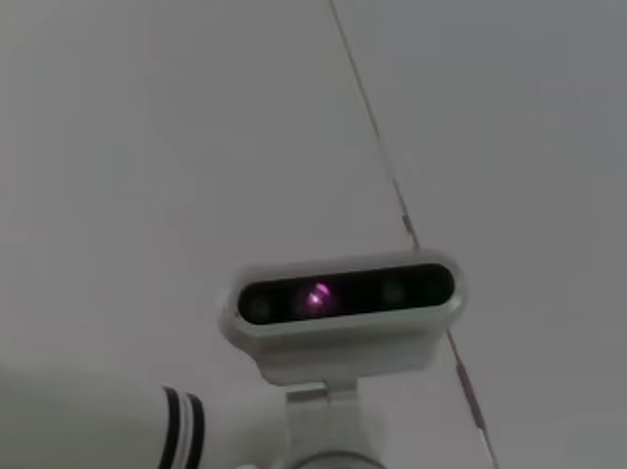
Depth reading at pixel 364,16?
33.0 inches
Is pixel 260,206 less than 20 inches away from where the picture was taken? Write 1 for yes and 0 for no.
0
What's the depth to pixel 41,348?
33.6 inches
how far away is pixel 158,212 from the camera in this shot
33.4 inches
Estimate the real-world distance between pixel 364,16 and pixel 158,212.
8.2 inches
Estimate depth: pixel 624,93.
32.8 inches
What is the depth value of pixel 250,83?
33.2 inches
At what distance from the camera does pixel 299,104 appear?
33.1 inches
